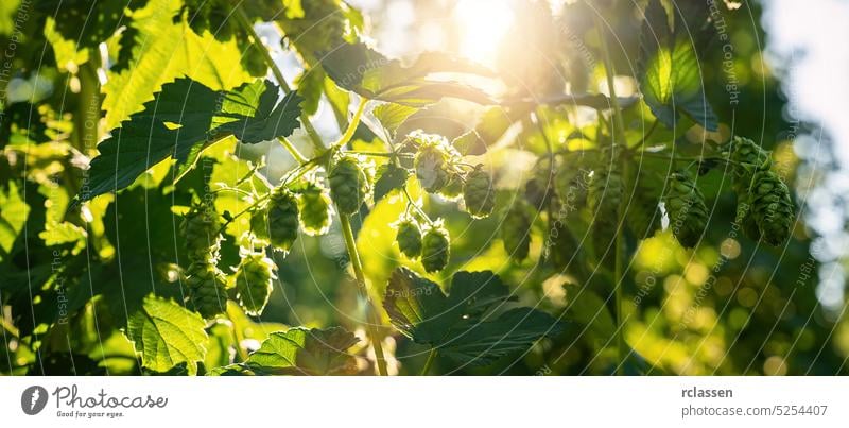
**Where along the depth axis is the hop cone at pixel <772, 207>, counting from the camera (centimeters)? Answer in a sentence.**
Seen from the camera, the hop cone at pixel <772, 207> lies at a depth of 60.5 centimetres.

**Where along the depth axis is the hop vine stem at pixel <304, 161>, counting from the camera (centimeters)? Answer in a sentence.**
Seen from the camera, the hop vine stem at pixel <304, 161> lies at a depth of 62.4 centimetres.

**Where along the depth axis is the green hop cone at pixel <686, 209>, counting from the camera (centimeters)? Answer in a sentence.**
Seen from the camera, the green hop cone at pixel <686, 209> lies at a depth of 62.4 centimetres.

**Where along the depth axis is the green stem at pixel <622, 205>, counting from the camera (centimeters)? Answer in a sentence.**
Seen from the camera, the green stem at pixel <622, 205> lies at a depth of 67.9 centimetres.

